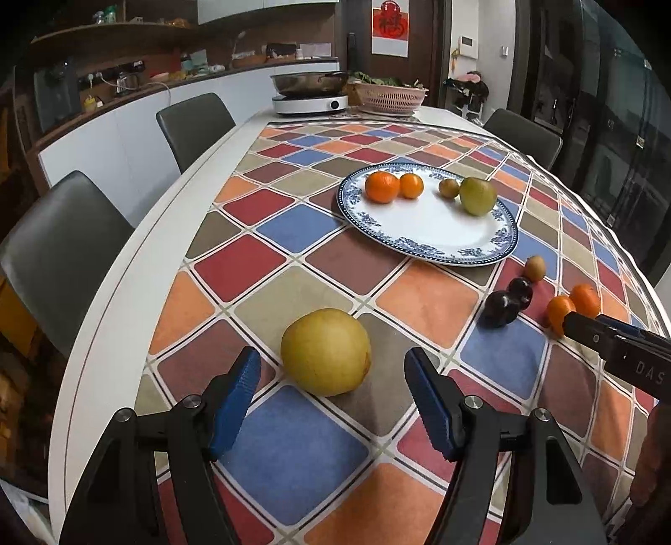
the yellow pear width estimate: 0.047 meters
depth to the small brown fruit: 0.283 meters
more distant of the pan / the yellow pear: the pan
